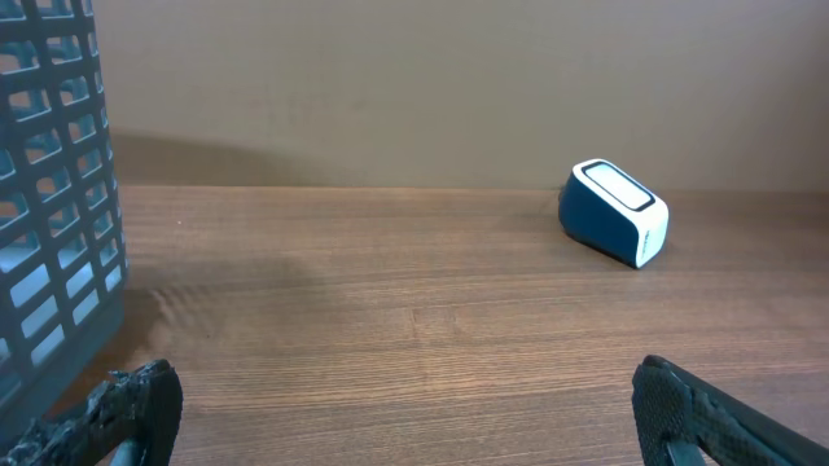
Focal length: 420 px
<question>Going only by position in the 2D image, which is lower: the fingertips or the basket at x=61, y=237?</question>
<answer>the fingertips</answer>
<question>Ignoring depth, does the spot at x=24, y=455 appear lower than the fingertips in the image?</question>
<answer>yes</answer>
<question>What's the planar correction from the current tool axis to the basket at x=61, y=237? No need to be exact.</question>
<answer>22 cm to the left, then 4 cm down</answer>
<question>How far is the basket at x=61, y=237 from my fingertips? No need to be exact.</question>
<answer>approximately 27 cm</answer>
